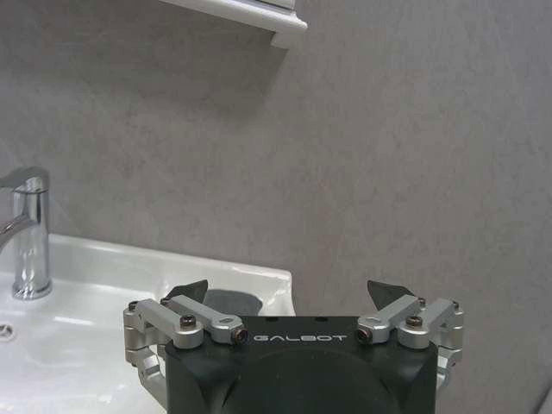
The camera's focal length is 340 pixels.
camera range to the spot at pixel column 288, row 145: 560 mm
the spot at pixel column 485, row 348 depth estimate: 735 mm
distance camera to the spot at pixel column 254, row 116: 540 mm
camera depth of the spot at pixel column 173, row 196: 563 mm
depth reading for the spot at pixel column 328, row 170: 580 mm
